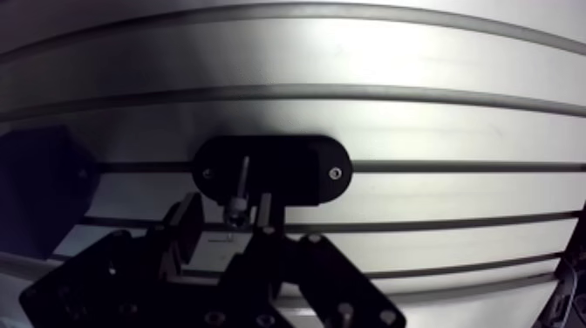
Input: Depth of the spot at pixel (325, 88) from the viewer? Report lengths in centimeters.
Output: It's about 20.1 cm away.
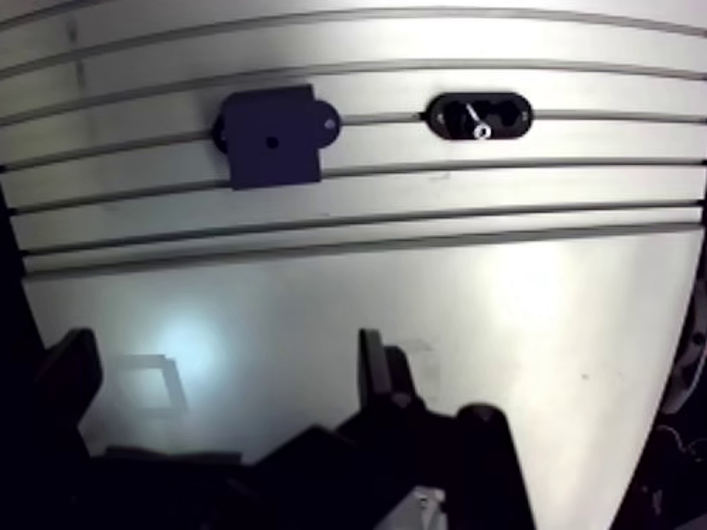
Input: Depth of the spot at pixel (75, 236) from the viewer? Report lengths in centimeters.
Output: It's about 51.7 cm away.
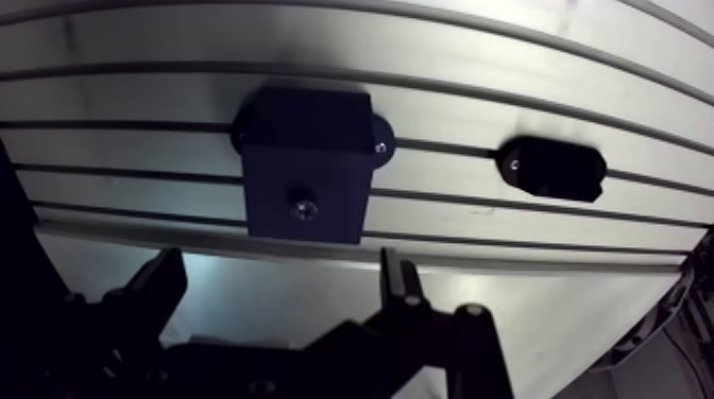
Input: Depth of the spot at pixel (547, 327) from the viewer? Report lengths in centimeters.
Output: It's about 46.9 cm away.
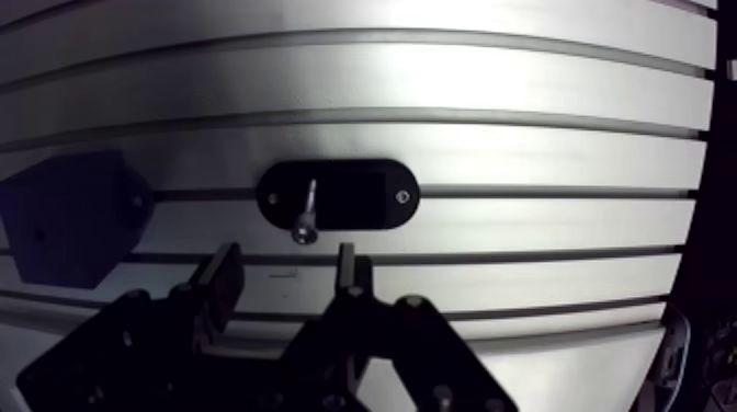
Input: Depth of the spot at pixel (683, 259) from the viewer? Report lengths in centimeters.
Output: It's about 30.0 cm away.
